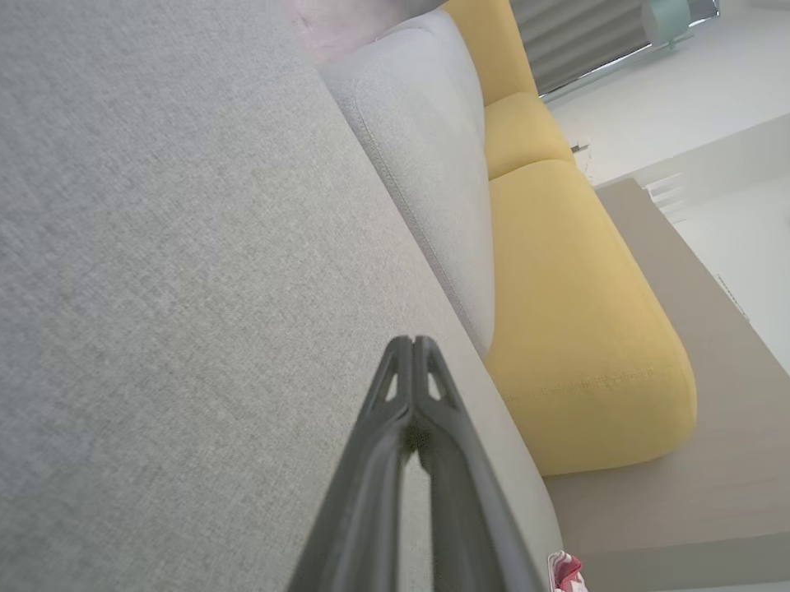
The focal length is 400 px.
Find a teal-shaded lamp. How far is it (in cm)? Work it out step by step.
Position in the image: (660, 27)
Edges: (643, 23), (689, 23)
Span in the image = 689 − 643 = 46 px
True span ≈ 27.8 cm
Depth = focal length × true span ÷ span in the image = 400 × 27.8 ÷ 46 = 241.7 cm
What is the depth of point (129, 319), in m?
0.14
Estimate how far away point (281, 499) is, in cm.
17.7
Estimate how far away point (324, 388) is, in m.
0.22
